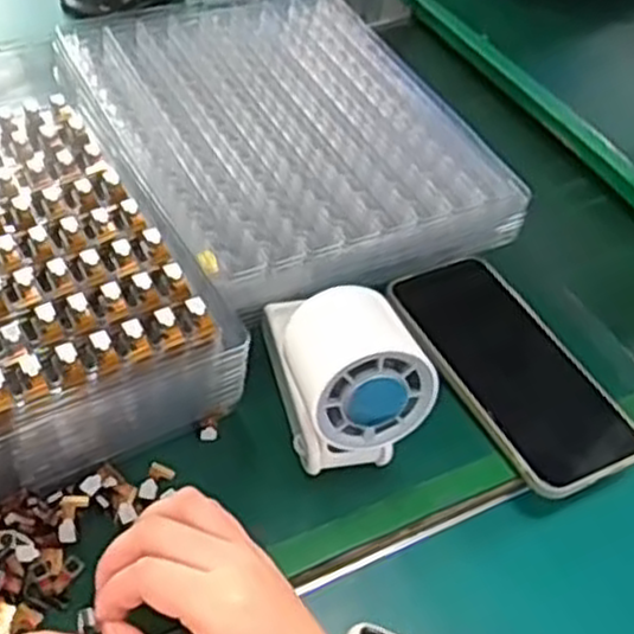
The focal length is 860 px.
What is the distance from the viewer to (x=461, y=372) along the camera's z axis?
508 millimetres

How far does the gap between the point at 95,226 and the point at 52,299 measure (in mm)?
57

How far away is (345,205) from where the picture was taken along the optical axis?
56.0 cm

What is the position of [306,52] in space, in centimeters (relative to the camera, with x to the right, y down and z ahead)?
(-1.1, -20.5, 67.0)

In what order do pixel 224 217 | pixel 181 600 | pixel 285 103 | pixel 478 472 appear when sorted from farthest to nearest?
pixel 285 103 → pixel 224 217 → pixel 478 472 → pixel 181 600

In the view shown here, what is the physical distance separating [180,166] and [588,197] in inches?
12.94

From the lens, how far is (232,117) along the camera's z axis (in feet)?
1.965

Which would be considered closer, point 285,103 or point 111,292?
point 111,292

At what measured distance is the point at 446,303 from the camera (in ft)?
1.773

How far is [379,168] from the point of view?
58.6 centimetres

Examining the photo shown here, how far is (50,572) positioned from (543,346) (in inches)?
12.42

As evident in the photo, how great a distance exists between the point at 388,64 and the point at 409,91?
4.1 cm

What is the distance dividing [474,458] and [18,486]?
0.802 ft

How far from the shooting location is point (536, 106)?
0.735 m

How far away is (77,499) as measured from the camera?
41.5cm

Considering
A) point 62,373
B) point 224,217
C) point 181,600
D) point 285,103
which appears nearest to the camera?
point 181,600

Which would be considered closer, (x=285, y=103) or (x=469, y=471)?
(x=469, y=471)

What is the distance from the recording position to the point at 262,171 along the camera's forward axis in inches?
22.39

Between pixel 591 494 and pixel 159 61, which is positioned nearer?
pixel 591 494

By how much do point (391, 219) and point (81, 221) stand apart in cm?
20.2

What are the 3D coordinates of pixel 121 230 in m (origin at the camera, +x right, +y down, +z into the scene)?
(-0.108, -0.047, 0.460)

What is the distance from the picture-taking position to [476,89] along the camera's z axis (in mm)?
774

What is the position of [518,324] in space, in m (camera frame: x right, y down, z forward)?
(0.121, 0.004, 0.547)
